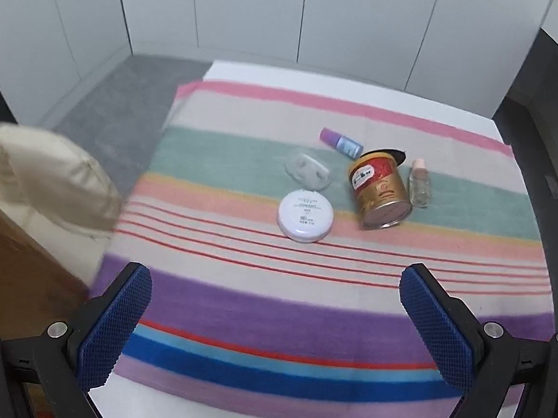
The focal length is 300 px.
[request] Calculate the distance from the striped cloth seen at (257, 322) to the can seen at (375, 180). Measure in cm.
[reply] roughly 17.6 cm
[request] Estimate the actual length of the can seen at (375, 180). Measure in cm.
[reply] roughly 8.1 cm
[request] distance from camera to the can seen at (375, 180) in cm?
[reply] roughly 28.3 cm
